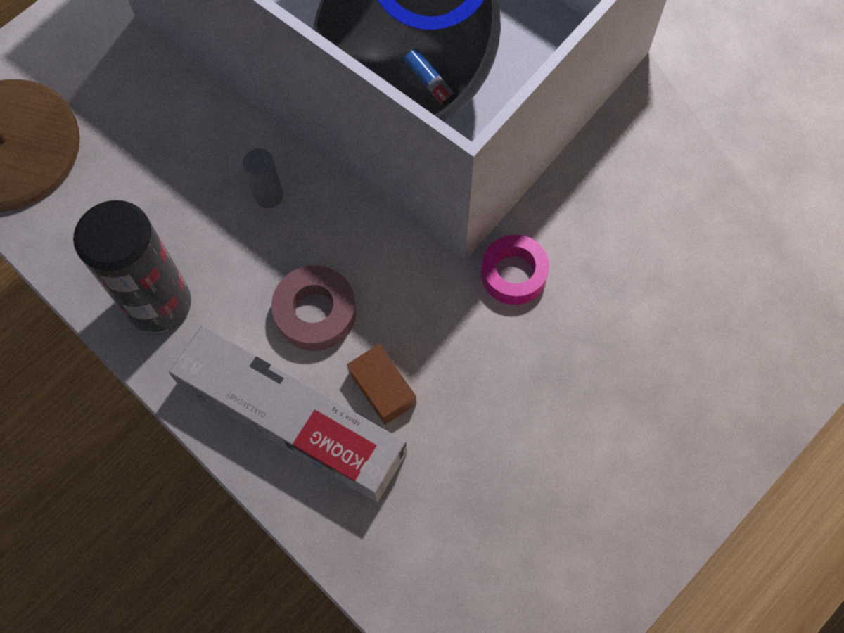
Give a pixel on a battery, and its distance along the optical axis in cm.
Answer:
(429, 76), 82.8 cm

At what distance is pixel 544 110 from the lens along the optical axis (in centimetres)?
73.7

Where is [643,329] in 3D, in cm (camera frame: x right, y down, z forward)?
(17.6, 1.0, 80.6)

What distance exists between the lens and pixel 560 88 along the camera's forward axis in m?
0.736

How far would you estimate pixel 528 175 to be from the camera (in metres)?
0.822

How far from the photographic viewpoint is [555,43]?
0.898 m

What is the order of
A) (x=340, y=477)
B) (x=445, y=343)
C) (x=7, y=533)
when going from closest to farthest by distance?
1. (x=340, y=477)
2. (x=445, y=343)
3. (x=7, y=533)

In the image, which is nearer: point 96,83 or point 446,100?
point 446,100

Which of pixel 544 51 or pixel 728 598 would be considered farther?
pixel 544 51

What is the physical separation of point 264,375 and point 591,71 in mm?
339

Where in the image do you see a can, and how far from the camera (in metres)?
[132, 265], 0.690 metres

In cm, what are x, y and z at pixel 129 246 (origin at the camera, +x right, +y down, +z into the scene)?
(-19.8, -4.7, 68.7)

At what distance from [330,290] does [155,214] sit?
169 mm

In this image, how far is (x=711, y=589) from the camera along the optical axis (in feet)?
2.030

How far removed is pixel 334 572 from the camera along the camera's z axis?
0.741 metres

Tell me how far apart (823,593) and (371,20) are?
2.002 ft

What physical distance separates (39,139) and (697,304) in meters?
0.561

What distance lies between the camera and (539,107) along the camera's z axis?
723mm

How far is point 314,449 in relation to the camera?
0.736 metres
